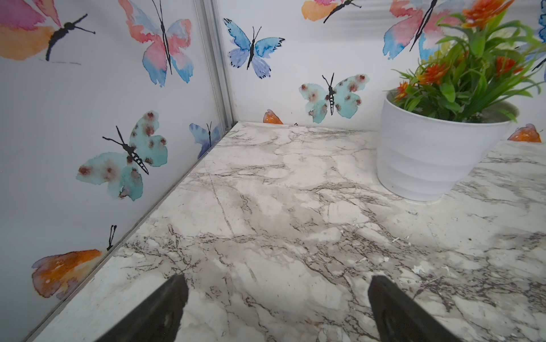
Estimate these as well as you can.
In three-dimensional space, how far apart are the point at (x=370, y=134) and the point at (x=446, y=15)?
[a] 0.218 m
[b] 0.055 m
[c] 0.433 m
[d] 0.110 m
[a] 0.218 m
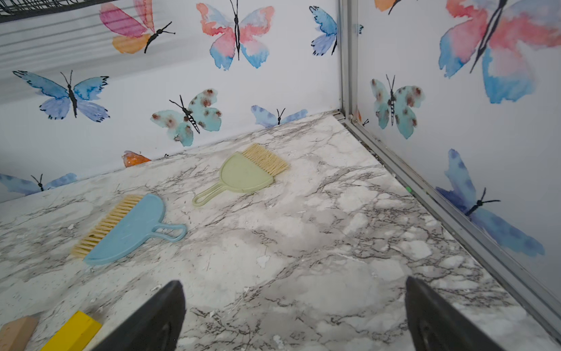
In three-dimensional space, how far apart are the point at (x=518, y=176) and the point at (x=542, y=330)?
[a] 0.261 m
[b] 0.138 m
[b] 0.138 m
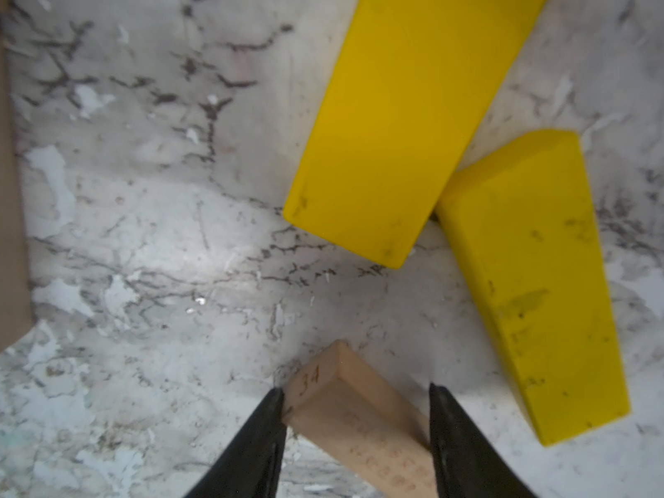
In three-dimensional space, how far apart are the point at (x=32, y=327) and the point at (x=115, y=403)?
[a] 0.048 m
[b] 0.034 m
[b] 0.034 m
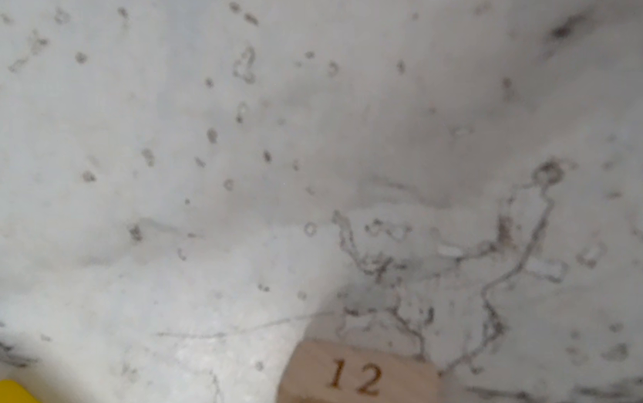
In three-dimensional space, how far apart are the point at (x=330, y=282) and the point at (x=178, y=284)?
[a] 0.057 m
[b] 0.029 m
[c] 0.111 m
[b] 0.029 m
